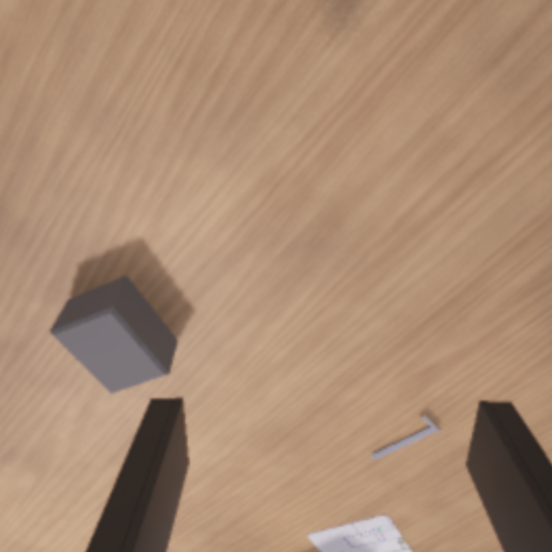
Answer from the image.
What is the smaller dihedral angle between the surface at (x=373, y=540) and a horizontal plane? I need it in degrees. 0°
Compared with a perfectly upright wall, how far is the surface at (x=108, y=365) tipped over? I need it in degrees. 90°
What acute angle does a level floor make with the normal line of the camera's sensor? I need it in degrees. 55°
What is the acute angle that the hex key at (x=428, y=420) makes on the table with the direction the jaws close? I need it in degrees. 40°
